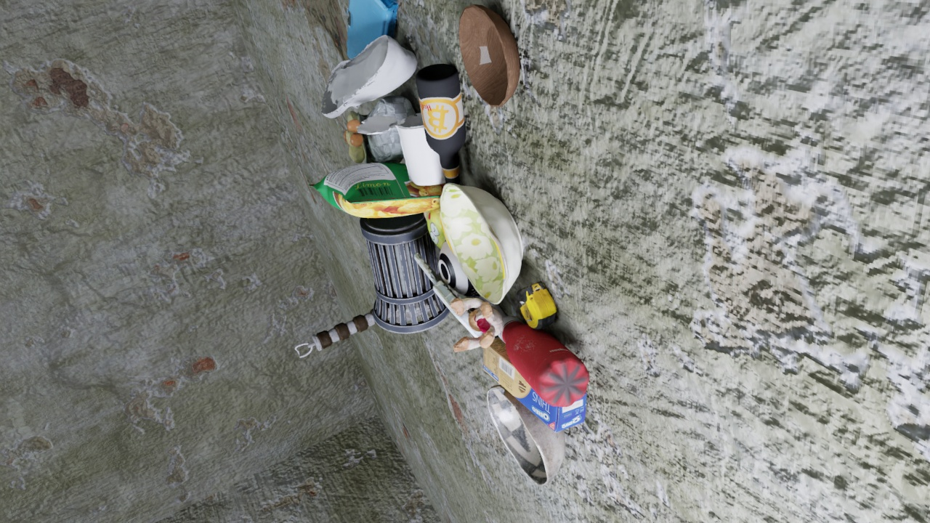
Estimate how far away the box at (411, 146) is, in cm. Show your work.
Edges: (370, 117), (442, 184)
True size ≈ 15.6 cm
Apparent size = √((442 − 370)² + (184 − 117)²) = 98 px
Focal length ≈ 670 px
Depth = focal length × true size ÷ apparent size = 670 × 15.6 ÷ 98 = 106.7 cm
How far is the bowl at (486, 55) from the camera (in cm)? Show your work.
Edges: (480, 5), (500, 106)
True size ≈ 11.9 cm
Apparent size = √((500 − 480)² + (106 − 5)²) = 103 px
Depth = focal length × true size ÷ apparent size = 670 × 11.9 ÷ 103 = 77.4 cm
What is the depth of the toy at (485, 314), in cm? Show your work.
Edges: (468, 297), (468, 350)
True size ≈ 8.2 cm
Apparent size = 350 − 297 = 53 px
Depth = focal length × true size ÷ apparent size = 670 × 8.2 ÷ 53 = 103.7 cm
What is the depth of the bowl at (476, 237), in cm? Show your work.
Edges: (444, 184), (507, 293)
True size ≈ 18.6 cm
Apparent size = √((507 − 444)² + (293 − 184)²) = 126 px
Depth = focal length × true size ÷ apparent size = 670 × 18.6 ÷ 126 = 98.9 cm
